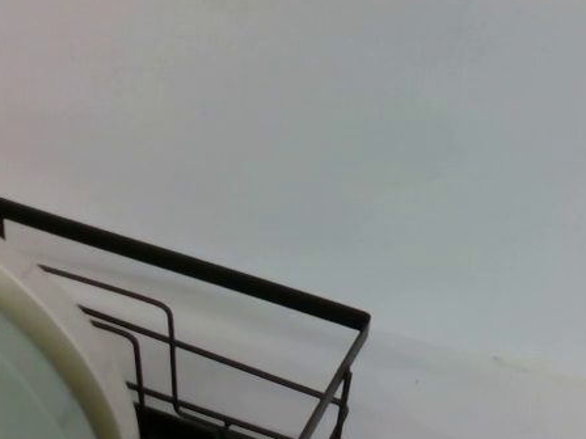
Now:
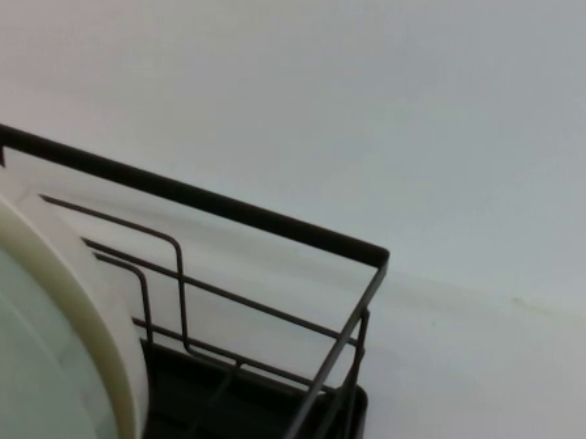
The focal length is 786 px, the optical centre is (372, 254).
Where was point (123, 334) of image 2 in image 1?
[118, 398]
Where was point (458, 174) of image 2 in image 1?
[436, 239]
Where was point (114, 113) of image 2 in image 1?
[108, 185]
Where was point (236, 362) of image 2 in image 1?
[224, 423]
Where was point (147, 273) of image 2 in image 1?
[140, 338]
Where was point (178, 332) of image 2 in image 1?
[169, 394]
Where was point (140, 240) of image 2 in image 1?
[132, 306]
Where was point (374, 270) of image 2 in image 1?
[356, 333]
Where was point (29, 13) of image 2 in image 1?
[29, 93]
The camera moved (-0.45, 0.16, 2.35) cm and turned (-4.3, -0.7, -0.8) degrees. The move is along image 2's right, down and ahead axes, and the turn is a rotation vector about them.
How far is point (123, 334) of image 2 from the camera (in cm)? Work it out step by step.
In image 1: (118, 398)
Lens distortion: small
Corrected for the turn = (118, 398) rotated by (4.3, 0.7, 0.8) degrees = (130, 334)
Parallax in x = 130 - 123 = 7 px, too small to triangulate
Estimated depth ≈ 27.8 cm
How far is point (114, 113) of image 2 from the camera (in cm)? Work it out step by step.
In image 1: (108, 185)
Lens distortion: small
Corrected for the turn = (108, 185) rotated by (4.3, 0.7, 0.8) degrees = (118, 122)
Parallax in y = 122 - 113 = 9 px, too small to triangulate
Estimated depth ≈ 56.9 cm
